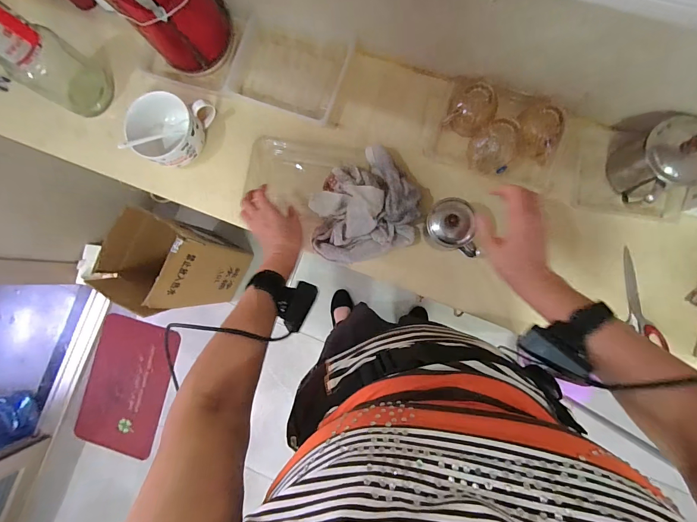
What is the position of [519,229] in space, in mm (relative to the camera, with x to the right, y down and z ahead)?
(211, -39, 416)

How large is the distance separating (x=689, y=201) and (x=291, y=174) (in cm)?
69.4

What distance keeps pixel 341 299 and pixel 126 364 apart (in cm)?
101.9

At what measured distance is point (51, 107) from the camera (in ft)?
2.371

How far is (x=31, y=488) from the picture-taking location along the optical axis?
143.3 cm

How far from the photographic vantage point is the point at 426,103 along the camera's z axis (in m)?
0.630

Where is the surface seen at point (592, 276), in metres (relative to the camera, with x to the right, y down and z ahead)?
(0.420, 0.026, 0.583)

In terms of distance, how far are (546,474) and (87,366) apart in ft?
6.112

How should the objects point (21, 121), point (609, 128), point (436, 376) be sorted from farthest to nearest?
point (21, 121), point (609, 128), point (436, 376)

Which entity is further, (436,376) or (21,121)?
(21,121)

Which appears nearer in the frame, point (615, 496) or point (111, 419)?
point (615, 496)

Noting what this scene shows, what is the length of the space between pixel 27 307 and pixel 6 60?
146.1 cm

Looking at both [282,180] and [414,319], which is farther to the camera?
[414,319]

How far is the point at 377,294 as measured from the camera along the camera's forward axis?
1.380 meters

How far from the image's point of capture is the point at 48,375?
155.9cm

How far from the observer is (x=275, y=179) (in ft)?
2.191

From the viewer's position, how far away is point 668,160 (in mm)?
510

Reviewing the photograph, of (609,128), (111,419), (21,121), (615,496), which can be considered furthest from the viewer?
(111,419)

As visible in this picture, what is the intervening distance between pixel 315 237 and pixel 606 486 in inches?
19.81

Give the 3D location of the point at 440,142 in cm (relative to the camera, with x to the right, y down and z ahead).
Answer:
(17.1, -22.1, 62.8)

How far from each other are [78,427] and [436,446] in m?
1.885

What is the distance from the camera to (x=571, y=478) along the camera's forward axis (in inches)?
7.87

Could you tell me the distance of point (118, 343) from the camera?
1513mm
